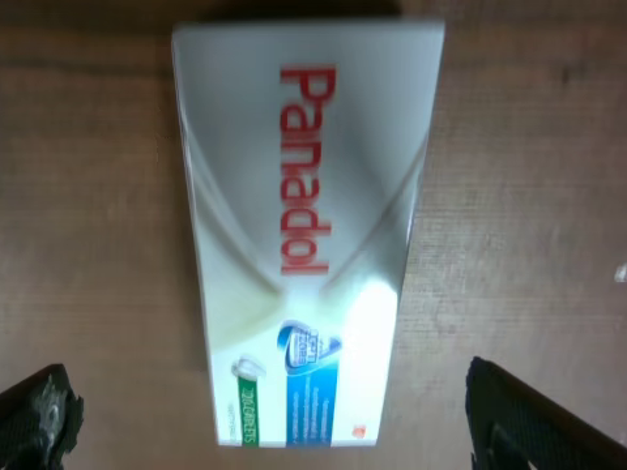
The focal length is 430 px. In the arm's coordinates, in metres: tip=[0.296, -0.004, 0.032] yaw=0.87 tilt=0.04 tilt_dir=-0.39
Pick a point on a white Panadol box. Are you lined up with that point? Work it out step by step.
White Panadol box: at (306, 93)
Spot straight below the gripper: (251, 331)
Error right in the picture ≈ 0.010 m
Error up in the picture ≈ 0.061 m
Picture right, in the arm's axes = (cos(yaw), sin(yaw)) = (cos(0.87), sin(0.87)) = (0.645, 0.764)
Picture up, in the arm's axes = (-sin(yaw), cos(yaw)) = (-0.764, 0.645)
Move = error right × picture right + error up × picture up = 0.010 × (0.645, 0.764) + 0.061 × (-0.764, 0.645) = (-0.040, 0.047) m
Target = tip + move = (0.296, -0.004) + (-0.040, 0.047) = (0.256, 0.043) m
Distance to move = √((-0.040)² + 0.047²) = 0.062 m
Lined up (within 0.02 m)? 0.062 ≥ 0.02, so no
